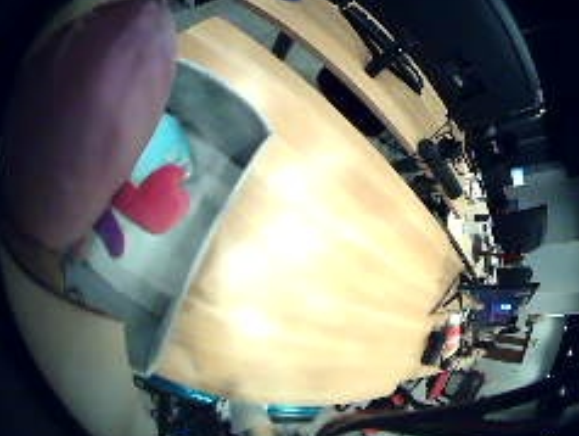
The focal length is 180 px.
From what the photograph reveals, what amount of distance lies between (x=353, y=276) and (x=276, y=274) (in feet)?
0.658

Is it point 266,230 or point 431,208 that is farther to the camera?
point 431,208

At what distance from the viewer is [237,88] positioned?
337mm

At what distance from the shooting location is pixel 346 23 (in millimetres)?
384

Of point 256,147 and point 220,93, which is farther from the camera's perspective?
point 256,147

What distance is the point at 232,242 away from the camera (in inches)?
13.27

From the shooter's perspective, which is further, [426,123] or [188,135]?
[426,123]

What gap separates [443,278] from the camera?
70.5cm

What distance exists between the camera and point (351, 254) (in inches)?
17.01

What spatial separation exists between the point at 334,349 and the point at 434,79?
0.866 m

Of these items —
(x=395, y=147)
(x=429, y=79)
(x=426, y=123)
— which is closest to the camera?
(x=429, y=79)

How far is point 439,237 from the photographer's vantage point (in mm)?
609

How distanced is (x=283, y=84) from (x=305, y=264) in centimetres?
42.4

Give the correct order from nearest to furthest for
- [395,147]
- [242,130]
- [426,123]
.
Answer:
[242,130], [426,123], [395,147]

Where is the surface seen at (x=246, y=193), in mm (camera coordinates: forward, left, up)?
(348, 82, 44)

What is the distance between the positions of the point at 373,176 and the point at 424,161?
8.11 inches

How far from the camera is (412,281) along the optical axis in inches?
20.71

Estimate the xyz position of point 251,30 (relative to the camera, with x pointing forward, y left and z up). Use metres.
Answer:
(1.085, 0.423, 1.585)

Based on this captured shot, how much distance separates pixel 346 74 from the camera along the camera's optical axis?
371 mm

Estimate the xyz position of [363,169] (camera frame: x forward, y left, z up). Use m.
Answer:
(0.456, -0.200, 0.130)

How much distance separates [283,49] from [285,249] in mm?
978

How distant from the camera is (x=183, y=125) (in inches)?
10.99

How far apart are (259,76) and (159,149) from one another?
0.971 feet
